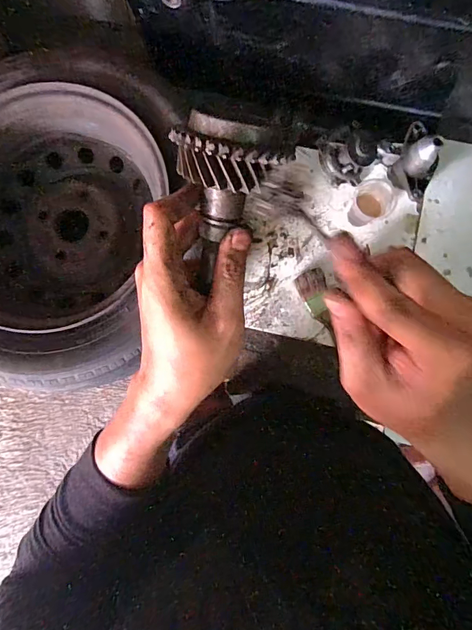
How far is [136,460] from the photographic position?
285 mm

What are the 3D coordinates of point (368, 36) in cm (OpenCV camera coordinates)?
(20.4, -43.3, 63.8)

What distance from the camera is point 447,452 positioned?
0.260m

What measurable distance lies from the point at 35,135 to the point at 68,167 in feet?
0.237

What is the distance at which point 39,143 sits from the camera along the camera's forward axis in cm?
70.9

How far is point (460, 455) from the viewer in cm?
25.7

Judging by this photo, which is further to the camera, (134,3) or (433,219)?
(433,219)

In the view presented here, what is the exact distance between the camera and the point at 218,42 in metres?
0.633

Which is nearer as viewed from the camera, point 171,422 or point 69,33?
point 171,422

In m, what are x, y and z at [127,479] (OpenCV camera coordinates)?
(-0.077, 0.116, 0.293)

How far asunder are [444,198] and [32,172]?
0.748 m

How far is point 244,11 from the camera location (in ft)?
1.998

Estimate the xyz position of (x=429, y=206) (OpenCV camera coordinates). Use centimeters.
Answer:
(35.4, -20.1, 76.7)

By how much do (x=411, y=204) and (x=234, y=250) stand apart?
635 millimetres

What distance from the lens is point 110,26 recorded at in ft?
2.657

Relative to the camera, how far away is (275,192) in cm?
77.3

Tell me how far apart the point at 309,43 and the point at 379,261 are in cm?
59.2

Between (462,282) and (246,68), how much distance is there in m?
0.527

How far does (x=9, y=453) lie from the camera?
53.04 inches

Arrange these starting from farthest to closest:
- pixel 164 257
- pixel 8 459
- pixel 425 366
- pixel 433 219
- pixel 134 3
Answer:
pixel 8 459 → pixel 433 219 → pixel 134 3 → pixel 164 257 → pixel 425 366

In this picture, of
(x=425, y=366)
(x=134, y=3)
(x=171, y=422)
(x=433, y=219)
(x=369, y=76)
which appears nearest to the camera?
(x=425, y=366)

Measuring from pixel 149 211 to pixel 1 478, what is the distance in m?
1.457
